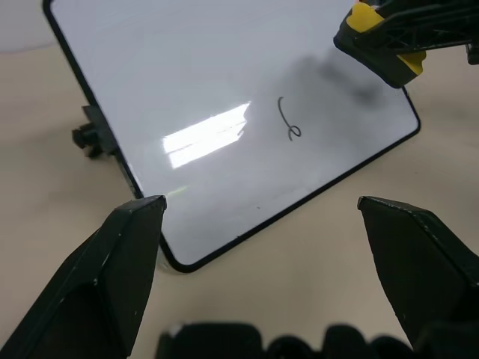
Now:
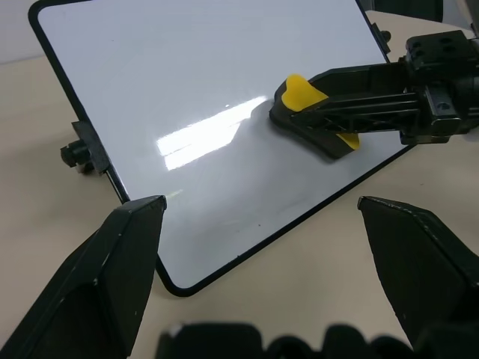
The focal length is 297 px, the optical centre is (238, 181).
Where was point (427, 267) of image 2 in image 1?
on the gripper
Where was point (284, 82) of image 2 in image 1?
moved
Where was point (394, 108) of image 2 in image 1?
moved
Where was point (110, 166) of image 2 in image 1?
[116, 150]
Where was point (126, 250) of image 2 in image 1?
on the gripper
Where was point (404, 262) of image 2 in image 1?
on the gripper
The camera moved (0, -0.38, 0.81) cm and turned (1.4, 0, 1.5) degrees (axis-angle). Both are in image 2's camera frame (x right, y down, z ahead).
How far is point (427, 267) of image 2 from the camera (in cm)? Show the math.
In image 1: it moves with the camera, so can't triangulate
Depth ≈ 6.8 cm
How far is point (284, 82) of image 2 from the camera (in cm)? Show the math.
In image 1: it moved, so can't triangulate
Depth ≈ 20.0 cm
